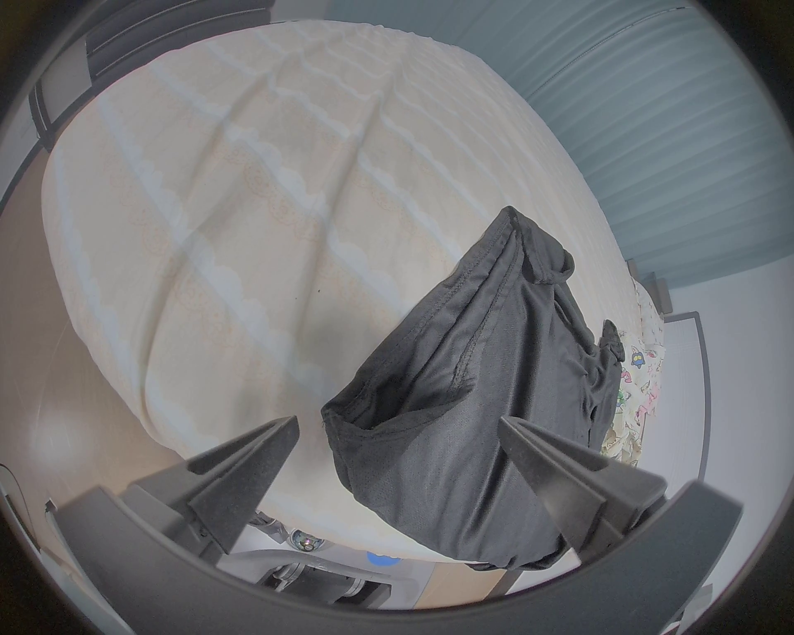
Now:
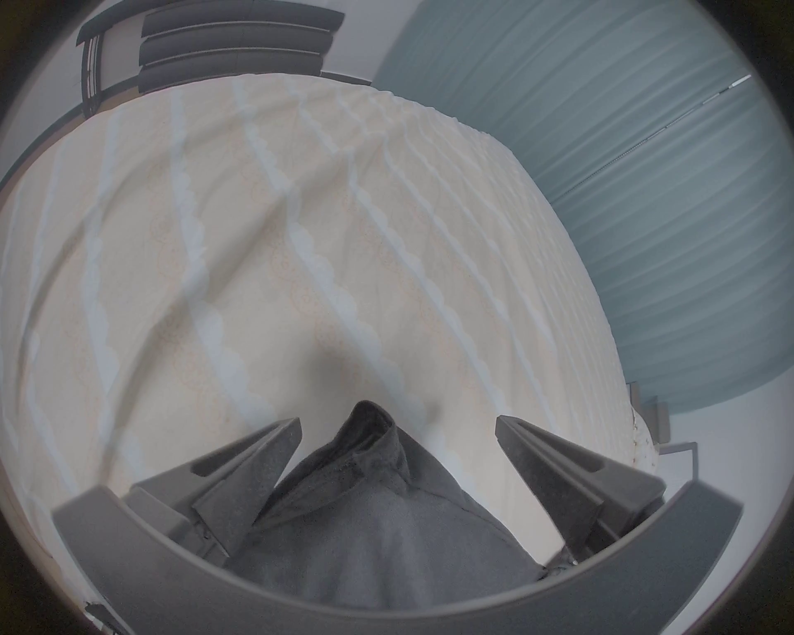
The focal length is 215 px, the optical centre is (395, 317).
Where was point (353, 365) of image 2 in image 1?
[451, 142]
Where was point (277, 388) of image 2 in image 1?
[427, 143]
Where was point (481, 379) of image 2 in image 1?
[506, 168]
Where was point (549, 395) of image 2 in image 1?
[550, 200]
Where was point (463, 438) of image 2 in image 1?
[509, 190]
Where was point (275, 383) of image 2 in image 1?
[425, 141]
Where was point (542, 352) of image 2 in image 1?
[538, 175]
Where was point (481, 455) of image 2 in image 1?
[521, 203]
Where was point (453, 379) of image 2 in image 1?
[493, 162]
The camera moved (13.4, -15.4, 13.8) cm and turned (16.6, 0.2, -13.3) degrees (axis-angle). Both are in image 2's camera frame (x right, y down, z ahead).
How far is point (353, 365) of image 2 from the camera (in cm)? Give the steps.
Match in image 1: (451, 142)
Lens distortion: too large to triangulate
Depth by eye ≈ 12.9 cm
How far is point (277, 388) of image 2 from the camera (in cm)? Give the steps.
Match in image 1: (427, 143)
Lens distortion: too large to triangulate
Depth by eye ≈ 10.4 cm
